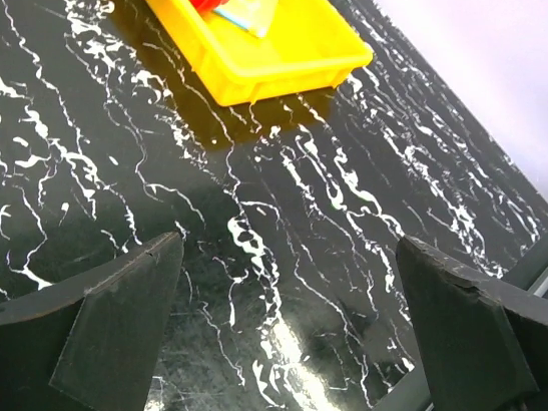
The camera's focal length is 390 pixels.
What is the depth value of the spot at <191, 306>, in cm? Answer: I'd estimate 30.8 centimetres.
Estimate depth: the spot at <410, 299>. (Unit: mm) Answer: Somewhere near 125 millimetres.
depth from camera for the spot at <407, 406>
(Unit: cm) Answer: Maybe 34.0 centimetres.
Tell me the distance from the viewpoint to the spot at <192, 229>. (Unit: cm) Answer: It's 34.3 centimetres away.
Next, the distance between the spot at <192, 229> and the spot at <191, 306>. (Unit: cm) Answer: I'd say 6.8 centimetres.
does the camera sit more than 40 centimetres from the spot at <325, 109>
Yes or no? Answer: yes
